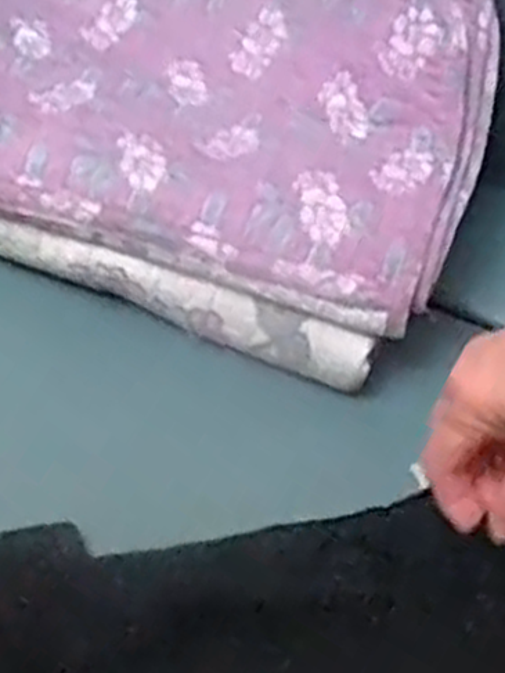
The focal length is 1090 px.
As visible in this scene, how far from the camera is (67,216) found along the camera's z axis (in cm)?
58.1

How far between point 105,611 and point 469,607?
175mm

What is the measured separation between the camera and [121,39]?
26.45 inches

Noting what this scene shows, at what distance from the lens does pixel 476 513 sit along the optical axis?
18.37 inches

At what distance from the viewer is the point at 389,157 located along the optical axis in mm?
591

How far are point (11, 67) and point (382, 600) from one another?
0.360m

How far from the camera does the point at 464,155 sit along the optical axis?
607 mm

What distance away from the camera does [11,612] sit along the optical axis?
0.513 metres

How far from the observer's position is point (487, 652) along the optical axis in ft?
1.703

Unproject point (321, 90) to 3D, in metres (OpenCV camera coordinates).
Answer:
(0.039, -0.139, 0.629)

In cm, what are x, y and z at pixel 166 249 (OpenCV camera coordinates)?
(-4.5, -4.5, 57.7)

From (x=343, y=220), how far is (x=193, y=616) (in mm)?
212

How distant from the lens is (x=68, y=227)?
588mm

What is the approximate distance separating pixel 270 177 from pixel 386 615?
23.0 centimetres

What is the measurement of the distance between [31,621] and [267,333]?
0.644 feet

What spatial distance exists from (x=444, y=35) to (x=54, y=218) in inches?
9.08

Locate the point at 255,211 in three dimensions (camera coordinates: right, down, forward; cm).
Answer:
(0.1, -6.4, 56.7)

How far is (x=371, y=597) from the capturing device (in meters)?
0.531
